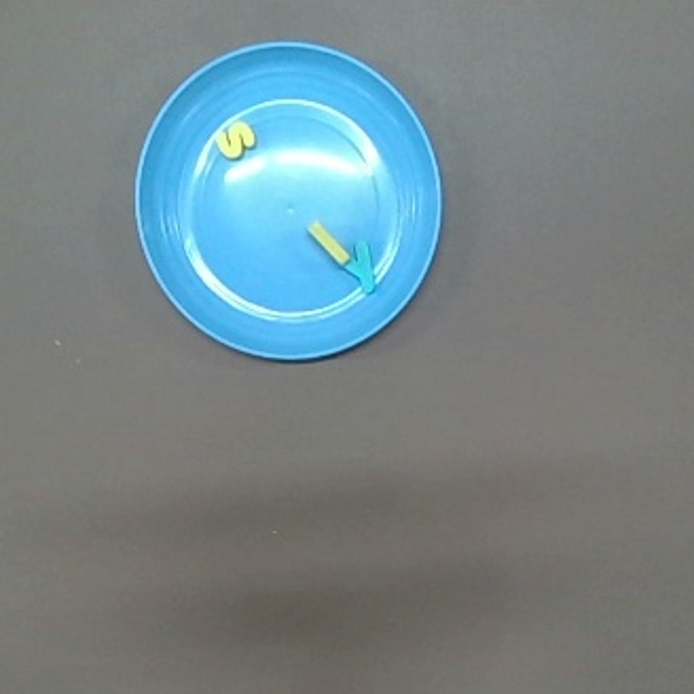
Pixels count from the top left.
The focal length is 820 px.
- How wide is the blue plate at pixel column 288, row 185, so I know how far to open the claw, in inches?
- 7.8in wide.
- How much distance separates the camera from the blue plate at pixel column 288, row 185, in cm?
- Its depth is about 54.3cm.
